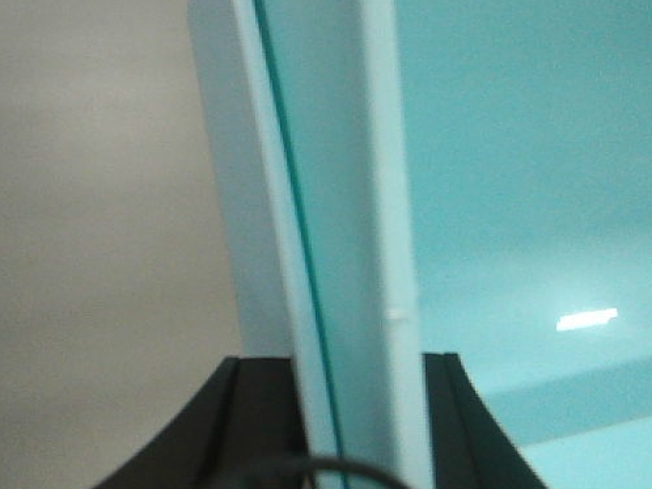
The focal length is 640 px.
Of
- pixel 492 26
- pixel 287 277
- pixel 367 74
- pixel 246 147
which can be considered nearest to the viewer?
pixel 367 74

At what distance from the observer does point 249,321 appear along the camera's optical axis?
22.5cm

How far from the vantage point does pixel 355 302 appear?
8.8cm

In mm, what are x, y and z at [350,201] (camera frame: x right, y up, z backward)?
(3, 6, -87)

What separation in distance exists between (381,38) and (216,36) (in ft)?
0.39

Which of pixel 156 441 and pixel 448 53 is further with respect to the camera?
pixel 448 53

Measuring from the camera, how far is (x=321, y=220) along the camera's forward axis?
101mm

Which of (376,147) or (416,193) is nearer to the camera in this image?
(376,147)

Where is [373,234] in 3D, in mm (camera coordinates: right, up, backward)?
(6, 1, -80)

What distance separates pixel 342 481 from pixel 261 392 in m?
0.02

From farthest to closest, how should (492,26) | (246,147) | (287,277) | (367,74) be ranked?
(492,26), (246,147), (287,277), (367,74)

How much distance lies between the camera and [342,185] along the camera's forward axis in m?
0.09

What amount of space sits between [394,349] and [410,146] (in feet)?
0.53

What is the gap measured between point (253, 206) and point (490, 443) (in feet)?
0.30

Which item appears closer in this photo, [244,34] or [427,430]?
[427,430]

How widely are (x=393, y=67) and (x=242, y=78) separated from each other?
61 mm

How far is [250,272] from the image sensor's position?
0.20 meters

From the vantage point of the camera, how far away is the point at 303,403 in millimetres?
92

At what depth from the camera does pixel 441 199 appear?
23.2cm

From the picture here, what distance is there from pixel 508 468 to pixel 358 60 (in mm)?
51

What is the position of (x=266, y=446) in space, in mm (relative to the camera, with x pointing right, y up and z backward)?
(-7, -25, -83)

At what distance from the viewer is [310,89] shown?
98 millimetres

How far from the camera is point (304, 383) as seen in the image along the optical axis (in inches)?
3.69
